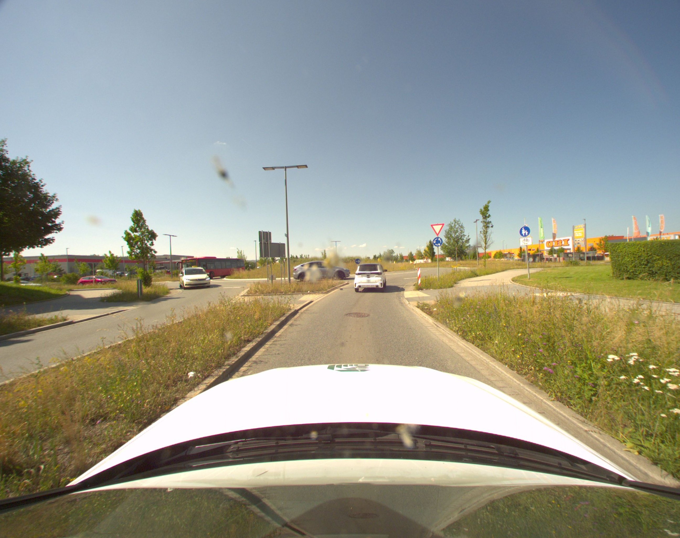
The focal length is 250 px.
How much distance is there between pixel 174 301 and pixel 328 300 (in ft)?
25.7

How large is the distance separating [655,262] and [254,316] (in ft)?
49.2

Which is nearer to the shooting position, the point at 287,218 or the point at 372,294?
the point at 372,294

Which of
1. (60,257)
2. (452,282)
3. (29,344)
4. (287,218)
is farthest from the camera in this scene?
(60,257)

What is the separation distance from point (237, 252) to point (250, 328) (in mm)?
65997

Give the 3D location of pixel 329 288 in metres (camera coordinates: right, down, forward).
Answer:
(-0.85, 1.13, 14.20)

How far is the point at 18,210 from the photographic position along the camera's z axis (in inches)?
483

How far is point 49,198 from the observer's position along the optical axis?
14.5 metres

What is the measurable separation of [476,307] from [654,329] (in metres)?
2.36

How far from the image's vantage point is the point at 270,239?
51.2 ft

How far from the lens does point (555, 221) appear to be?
171ft

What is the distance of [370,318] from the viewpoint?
7.09 m

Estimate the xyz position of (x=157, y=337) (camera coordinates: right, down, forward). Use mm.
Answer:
(-3152, 1161, 4282)

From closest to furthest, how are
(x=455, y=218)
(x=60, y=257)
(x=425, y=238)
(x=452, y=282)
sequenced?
(x=452, y=282) → (x=425, y=238) → (x=455, y=218) → (x=60, y=257)

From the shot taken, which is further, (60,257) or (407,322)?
(60,257)

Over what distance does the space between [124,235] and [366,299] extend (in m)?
19.9

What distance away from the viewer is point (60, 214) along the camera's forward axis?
1429cm

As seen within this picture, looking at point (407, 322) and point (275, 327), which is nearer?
point (275, 327)

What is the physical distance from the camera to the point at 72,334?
6.91m

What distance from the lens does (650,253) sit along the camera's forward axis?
1019 cm

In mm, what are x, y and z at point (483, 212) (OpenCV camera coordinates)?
(12598, -4872, 23080)

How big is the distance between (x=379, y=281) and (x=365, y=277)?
2.39 ft

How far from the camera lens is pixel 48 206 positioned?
14.2 m
